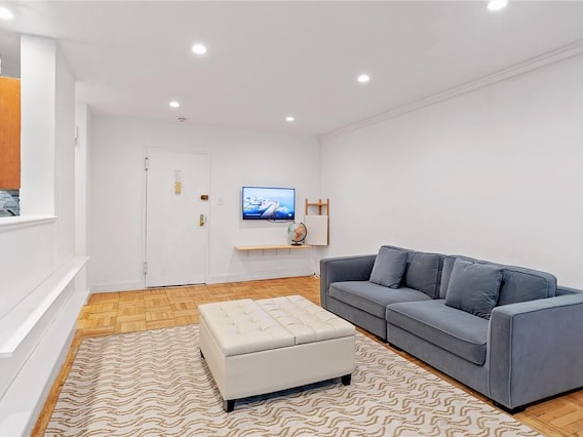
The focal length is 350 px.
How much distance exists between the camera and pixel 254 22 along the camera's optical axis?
2.42 m

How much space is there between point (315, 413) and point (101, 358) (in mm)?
1869

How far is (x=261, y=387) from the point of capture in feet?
7.20

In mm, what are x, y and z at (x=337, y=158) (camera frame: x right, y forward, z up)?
(765, 5898, 1005)

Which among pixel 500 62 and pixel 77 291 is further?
pixel 77 291

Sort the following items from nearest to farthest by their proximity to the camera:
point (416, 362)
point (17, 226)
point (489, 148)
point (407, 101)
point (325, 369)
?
point (17, 226) → point (325, 369) → point (416, 362) → point (489, 148) → point (407, 101)

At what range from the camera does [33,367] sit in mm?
2030

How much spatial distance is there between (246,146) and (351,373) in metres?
4.24

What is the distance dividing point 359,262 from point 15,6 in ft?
12.2

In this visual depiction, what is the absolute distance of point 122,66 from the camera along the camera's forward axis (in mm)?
3223

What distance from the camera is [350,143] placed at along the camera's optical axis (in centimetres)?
553

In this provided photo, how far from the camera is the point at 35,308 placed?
1827 mm

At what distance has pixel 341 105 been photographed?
14.4 feet

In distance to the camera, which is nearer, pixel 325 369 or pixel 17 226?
pixel 17 226

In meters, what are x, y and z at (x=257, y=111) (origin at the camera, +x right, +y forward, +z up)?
(-0.46, 4.70, 1.43)

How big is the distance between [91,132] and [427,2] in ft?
14.8

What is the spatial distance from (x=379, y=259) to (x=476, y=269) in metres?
1.26

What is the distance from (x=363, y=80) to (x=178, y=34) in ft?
5.94

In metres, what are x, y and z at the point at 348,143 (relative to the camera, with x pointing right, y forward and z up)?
(0.90, 5.59, 1.20)

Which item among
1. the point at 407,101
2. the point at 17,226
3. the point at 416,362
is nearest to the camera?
the point at 17,226

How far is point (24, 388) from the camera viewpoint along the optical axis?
1.81 meters

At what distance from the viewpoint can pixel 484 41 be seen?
2.68 meters

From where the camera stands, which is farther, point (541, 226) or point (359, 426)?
point (541, 226)
